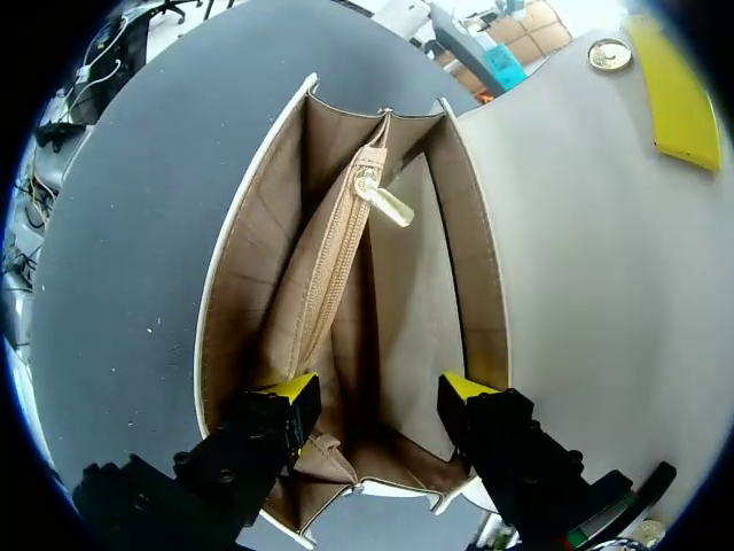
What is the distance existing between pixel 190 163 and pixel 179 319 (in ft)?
0.373

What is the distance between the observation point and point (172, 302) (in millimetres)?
114

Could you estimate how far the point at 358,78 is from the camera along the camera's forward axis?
0.227 m

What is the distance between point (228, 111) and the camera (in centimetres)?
13.8

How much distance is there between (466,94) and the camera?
0.426 m

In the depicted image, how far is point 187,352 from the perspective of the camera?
11.7 cm

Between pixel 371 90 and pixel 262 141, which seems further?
pixel 371 90

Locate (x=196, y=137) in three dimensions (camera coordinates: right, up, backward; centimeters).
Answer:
(-14.5, 11.7, -12.3)

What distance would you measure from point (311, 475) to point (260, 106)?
266 millimetres

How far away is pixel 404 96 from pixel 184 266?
1.134 feet

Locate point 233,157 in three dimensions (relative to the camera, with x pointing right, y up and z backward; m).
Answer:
(-0.114, 0.099, -0.144)

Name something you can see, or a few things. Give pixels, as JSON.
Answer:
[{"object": "gold snap", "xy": [609, 55]}]

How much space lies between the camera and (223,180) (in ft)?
0.457

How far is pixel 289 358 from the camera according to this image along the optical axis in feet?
0.291

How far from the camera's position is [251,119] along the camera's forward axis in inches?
5.95

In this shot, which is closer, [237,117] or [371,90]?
[237,117]

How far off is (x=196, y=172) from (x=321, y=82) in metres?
0.174

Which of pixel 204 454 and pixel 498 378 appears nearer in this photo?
pixel 204 454
